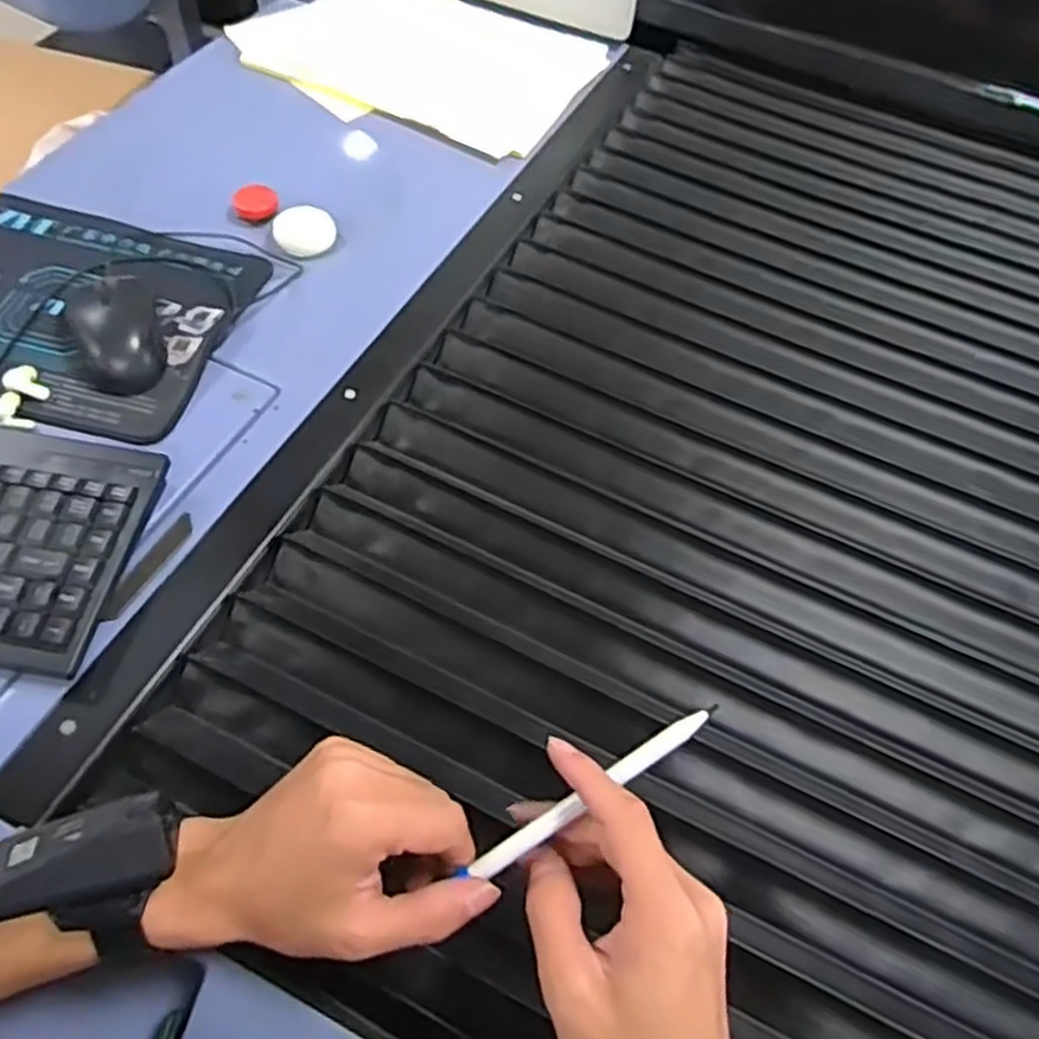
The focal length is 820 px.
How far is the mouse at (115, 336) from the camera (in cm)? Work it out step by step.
Opposite edges: (116, 275), (116, 395)
True size across the line of sight ≈ 8.5 cm
Size in the image = 395 - 275 = 120 px
Distance from the camera = focal length × true size / size in the image = 820 × 8.5 / 120 = 58.1 cm
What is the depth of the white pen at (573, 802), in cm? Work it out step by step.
Opposite edges: (472, 878), (711, 709)
True size across the line of sight ≈ 12.9 cm
Size in the image = √((711 - 472)² + (878 - 709)²) = 293 px
Distance from the camera = focal length × true size / size in the image = 820 × 12.9 / 293 = 36.1 cm
